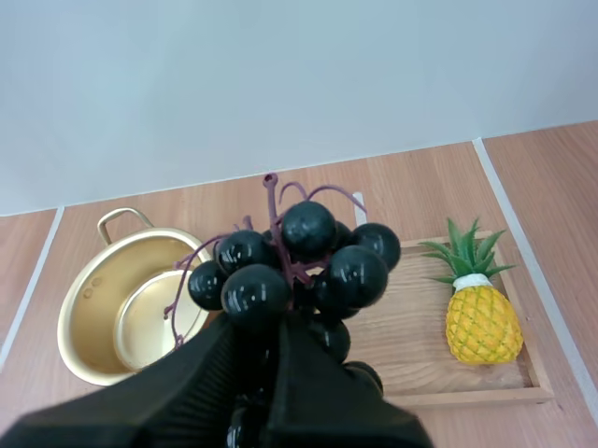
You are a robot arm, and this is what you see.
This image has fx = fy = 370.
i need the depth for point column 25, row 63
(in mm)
about 361 millimeters

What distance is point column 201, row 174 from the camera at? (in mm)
about 514 millimeters

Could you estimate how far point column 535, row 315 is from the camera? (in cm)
about 34.6 centimeters

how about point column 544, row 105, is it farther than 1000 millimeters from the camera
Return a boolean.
false

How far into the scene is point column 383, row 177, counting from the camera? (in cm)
about 47.3 centimeters

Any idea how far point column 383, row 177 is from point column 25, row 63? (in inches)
about 16.2 inches

